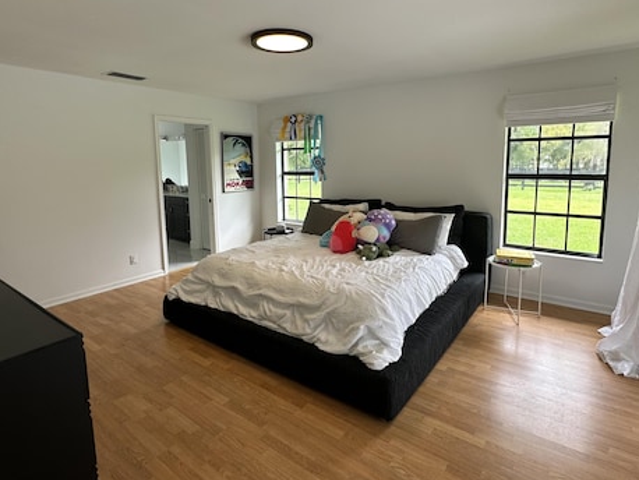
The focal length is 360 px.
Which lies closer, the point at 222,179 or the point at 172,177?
the point at 222,179

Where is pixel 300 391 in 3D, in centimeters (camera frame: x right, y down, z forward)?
(-11, 93, 238)

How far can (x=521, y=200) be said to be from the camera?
138 inches

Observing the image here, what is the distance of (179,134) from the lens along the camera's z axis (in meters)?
6.81

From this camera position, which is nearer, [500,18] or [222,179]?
[500,18]

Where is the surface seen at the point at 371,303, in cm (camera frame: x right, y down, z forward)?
(32, 37, 222)

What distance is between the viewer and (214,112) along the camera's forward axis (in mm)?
4811

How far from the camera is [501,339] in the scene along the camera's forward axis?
114 inches

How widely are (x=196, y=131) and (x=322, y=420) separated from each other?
439 centimetres

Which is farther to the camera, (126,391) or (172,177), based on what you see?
(172,177)

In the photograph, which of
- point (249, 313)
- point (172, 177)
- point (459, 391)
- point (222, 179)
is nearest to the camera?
point (459, 391)

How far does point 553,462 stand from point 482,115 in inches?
115

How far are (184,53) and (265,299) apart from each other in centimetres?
208

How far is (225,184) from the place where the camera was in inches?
203

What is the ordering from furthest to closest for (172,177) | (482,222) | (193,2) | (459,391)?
(172,177), (482,222), (459,391), (193,2)

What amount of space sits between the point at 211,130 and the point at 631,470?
498 centimetres

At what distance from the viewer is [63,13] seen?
208 cm

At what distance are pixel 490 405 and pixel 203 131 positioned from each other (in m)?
4.57

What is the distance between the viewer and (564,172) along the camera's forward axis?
322cm

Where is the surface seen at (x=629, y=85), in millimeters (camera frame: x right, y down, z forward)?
(2585, -1292, 2750)

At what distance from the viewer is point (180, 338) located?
308 cm

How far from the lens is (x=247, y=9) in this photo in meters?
2.00

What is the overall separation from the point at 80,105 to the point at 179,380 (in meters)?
2.98
